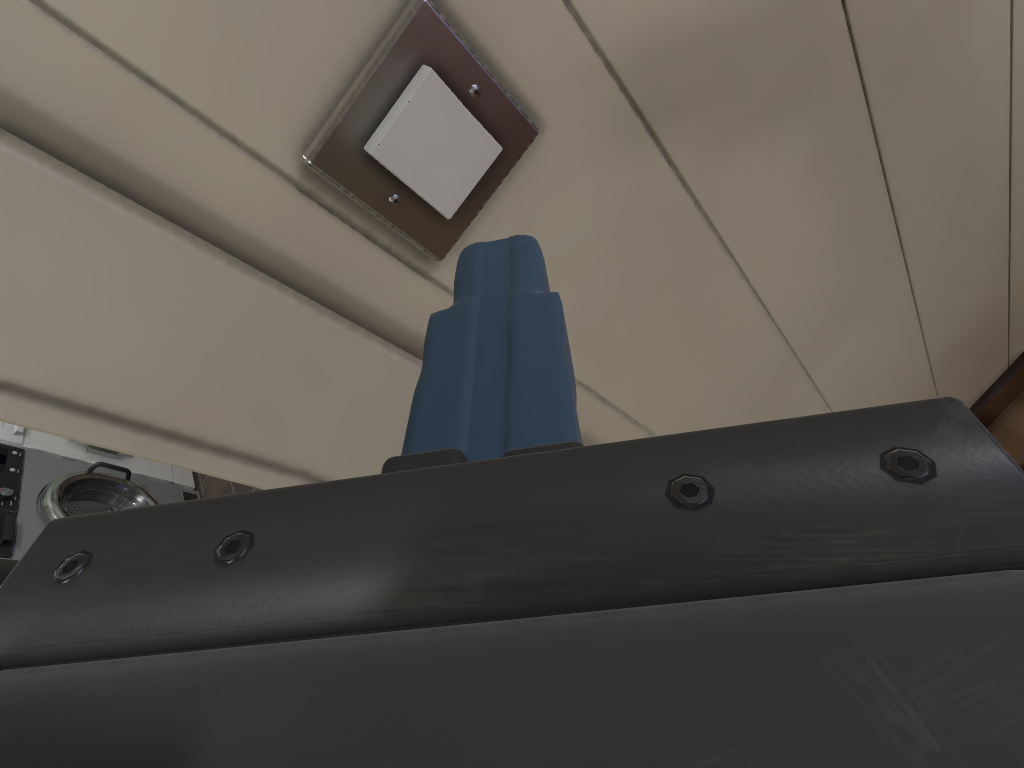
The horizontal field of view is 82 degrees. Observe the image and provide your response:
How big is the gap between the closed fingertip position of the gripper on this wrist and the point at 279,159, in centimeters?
15.9

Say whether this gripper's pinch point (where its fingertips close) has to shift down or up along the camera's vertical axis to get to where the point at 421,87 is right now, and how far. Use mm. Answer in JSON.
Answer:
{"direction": "up", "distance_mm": 97}

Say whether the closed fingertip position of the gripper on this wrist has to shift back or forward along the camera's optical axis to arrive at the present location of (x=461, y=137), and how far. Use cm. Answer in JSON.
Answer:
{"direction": "forward", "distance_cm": 12.4}

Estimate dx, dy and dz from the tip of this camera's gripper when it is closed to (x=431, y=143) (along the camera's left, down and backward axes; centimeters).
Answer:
(3.5, -8.1, -11.7)

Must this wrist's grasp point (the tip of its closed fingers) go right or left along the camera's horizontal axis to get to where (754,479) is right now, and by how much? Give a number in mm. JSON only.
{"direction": "right", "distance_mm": 26}

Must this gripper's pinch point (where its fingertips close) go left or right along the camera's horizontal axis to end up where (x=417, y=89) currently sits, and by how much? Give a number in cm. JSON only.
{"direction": "left", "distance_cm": 3.8}

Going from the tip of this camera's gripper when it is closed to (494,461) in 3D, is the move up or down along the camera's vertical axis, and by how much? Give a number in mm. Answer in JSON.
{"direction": "down", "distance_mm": 37}

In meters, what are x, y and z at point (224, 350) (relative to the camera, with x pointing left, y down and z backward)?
(0.131, -0.015, -0.268)

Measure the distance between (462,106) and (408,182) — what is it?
0.137 feet

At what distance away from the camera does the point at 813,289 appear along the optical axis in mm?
537

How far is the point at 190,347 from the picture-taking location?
0.26 metres

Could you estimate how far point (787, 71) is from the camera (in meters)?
0.38

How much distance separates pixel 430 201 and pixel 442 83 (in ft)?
0.17

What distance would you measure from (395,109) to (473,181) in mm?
53

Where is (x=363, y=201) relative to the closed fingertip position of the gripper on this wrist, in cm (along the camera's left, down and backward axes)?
(6.7, -5.7, -12.2)

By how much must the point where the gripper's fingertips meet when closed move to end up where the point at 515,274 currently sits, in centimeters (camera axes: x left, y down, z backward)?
(-0.2, 0.4, 2.3)

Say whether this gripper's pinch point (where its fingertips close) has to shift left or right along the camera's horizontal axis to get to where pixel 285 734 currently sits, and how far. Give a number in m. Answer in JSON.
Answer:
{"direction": "left", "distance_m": 0.017}

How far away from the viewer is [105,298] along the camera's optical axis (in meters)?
0.23

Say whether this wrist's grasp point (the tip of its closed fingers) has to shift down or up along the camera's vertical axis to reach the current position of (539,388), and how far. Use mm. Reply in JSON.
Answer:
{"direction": "down", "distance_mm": 29}

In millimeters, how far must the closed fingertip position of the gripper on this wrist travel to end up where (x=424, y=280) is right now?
181
